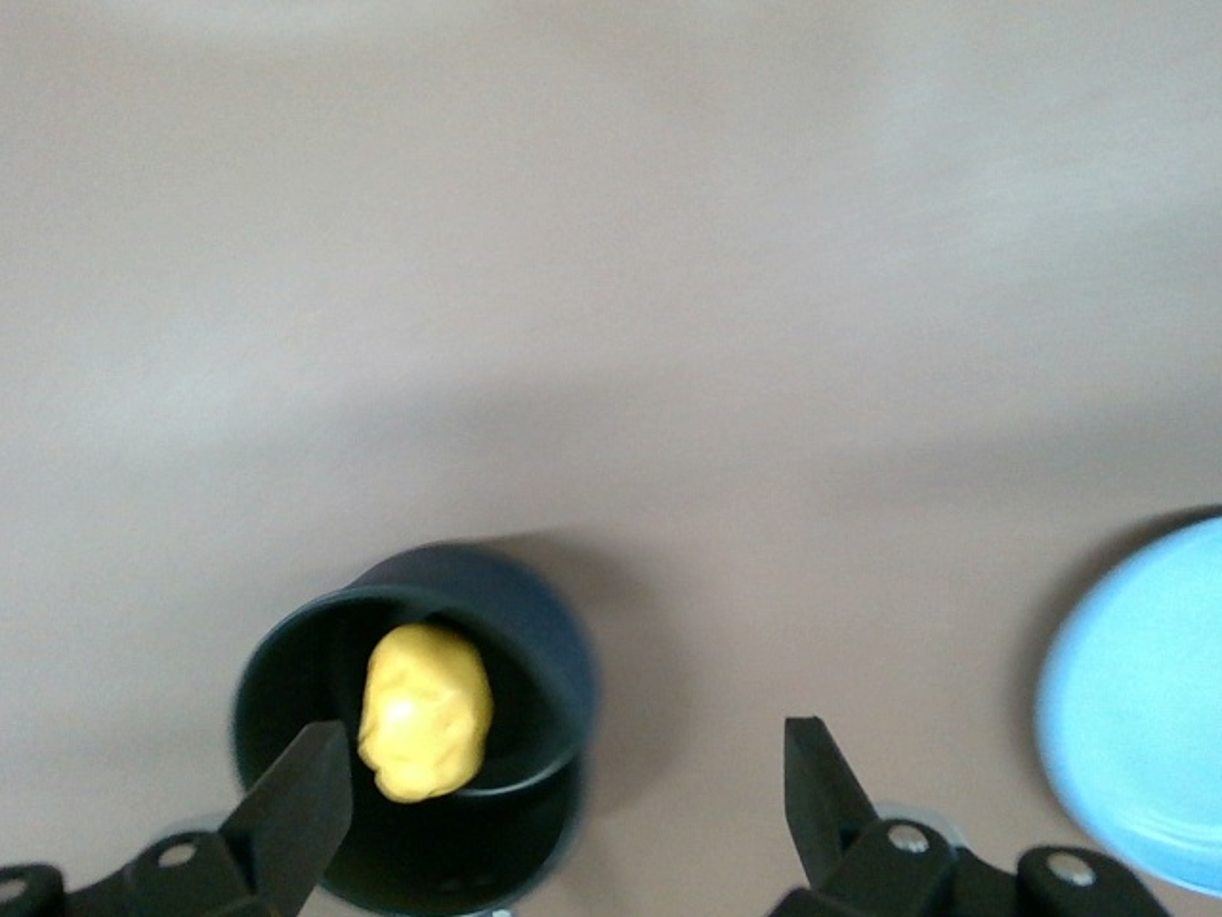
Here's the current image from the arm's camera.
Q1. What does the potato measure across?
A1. around 6.4 cm

